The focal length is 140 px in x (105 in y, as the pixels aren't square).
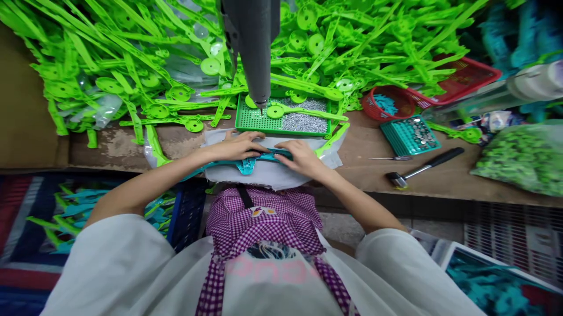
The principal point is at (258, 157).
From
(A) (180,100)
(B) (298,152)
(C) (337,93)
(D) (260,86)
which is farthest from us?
(A) (180,100)

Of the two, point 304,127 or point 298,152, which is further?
point 304,127

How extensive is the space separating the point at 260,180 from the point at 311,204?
0.757 ft

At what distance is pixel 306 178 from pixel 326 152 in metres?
0.104

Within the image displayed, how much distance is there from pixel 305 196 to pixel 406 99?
0.483 metres

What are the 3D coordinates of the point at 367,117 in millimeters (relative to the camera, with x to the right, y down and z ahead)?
(323, -157, 414)

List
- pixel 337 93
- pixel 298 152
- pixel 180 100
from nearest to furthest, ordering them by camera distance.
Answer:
pixel 298 152 → pixel 337 93 → pixel 180 100

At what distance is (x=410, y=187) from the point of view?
40.0cm

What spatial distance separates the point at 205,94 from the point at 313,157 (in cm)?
31.6

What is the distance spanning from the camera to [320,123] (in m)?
0.368

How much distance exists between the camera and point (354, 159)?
388mm

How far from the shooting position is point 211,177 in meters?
0.362

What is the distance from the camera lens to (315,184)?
1.207 ft

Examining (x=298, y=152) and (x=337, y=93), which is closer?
(x=298, y=152)

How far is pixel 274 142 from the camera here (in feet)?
1.233

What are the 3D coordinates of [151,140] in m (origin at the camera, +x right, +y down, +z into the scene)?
(-0.269, -0.058, 0.355)

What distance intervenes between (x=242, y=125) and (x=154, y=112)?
225mm

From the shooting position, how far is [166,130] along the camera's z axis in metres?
0.383

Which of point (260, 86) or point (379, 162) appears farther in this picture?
point (379, 162)

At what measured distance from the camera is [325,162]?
1.259 feet

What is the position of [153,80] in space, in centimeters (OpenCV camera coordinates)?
(-25.5, -24.8, 34.0)

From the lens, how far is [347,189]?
29.0 cm

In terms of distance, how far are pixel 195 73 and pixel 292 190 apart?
51.8cm
